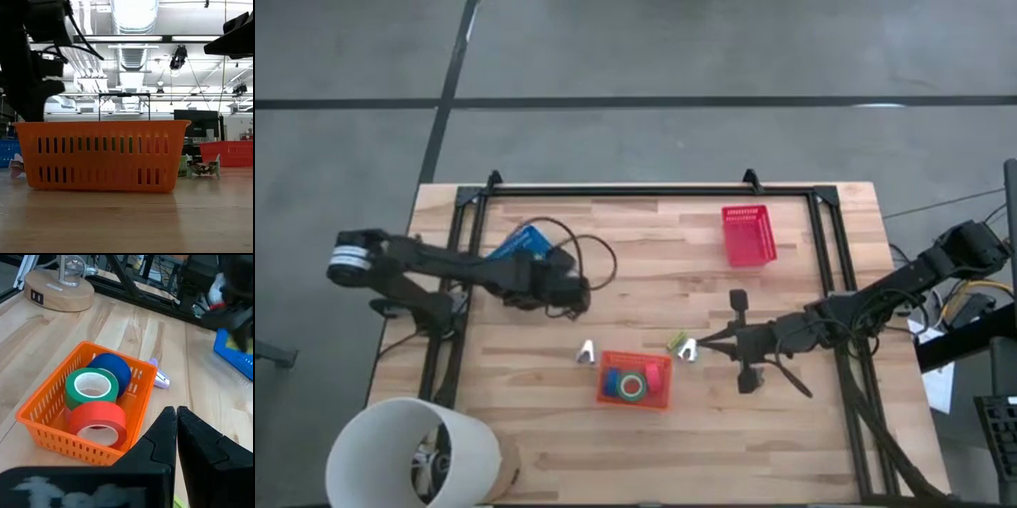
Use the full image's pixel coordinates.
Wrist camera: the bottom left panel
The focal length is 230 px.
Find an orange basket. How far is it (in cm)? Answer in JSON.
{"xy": [42, 435], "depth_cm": 21.4}
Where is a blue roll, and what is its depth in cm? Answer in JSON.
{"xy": [113, 367], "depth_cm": 29.5}
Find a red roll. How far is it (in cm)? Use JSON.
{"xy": [98, 420], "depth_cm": 22.1}
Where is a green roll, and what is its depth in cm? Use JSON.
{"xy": [91, 387], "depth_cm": 27.1}
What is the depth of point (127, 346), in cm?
44.3
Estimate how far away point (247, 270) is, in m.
0.314
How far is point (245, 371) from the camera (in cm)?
49.4
